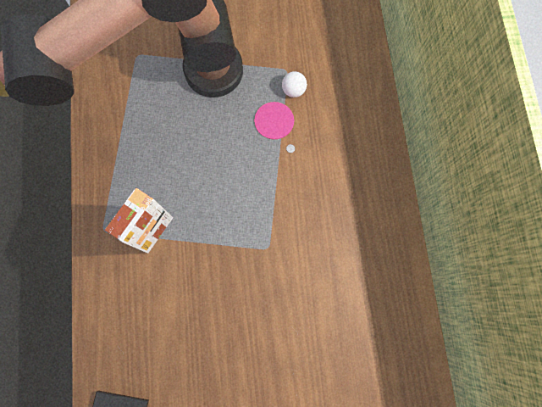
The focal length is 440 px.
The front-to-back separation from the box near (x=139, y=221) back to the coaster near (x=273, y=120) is 0.219 m.
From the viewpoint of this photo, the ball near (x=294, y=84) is 0.968 m away.
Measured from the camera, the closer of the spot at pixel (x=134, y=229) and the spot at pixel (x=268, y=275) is the spot at pixel (x=134, y=229).
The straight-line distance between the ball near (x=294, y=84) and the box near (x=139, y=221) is 0.454 m.
